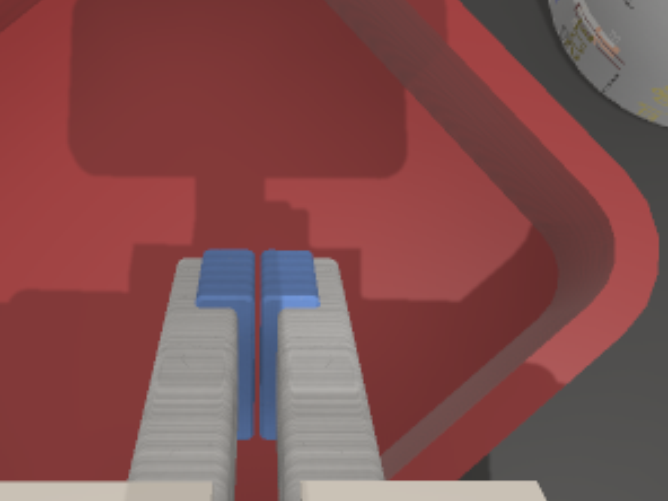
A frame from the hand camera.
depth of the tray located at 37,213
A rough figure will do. 190 mm.
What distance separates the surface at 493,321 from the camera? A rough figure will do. 185 mm.
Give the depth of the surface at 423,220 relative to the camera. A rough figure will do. 188 mm.
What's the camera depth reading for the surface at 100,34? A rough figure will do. 195 mm.
